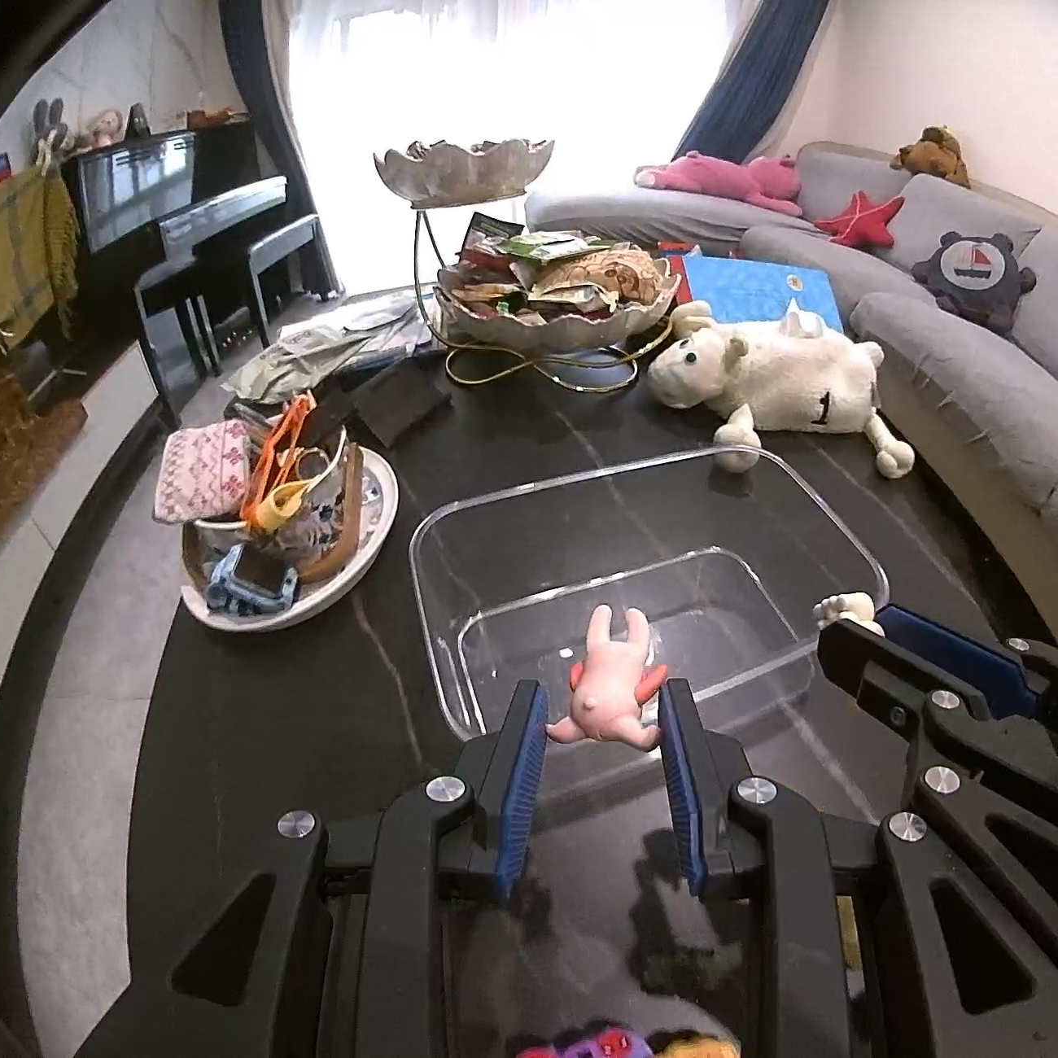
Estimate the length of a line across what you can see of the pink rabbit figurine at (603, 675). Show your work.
Physical size ~ 2.3 cm
Edges: (570, 672), (662, 682)
Size in the image = sqrt((662 - 570)**2 + (682 - 672)**2) = 93 px
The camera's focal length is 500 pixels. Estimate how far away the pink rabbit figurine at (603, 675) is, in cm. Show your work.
Depth = focal length * physical size / size in the image = 500 * 2.3 / 93 = 12.4 cm
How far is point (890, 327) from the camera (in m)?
0.927
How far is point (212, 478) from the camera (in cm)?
28.4
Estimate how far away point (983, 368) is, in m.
0.743
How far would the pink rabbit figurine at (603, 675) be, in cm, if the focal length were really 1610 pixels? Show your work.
Depth = focal length * physical size / size in the image = 1610 * 2.3 / 93 = 39.8 cm
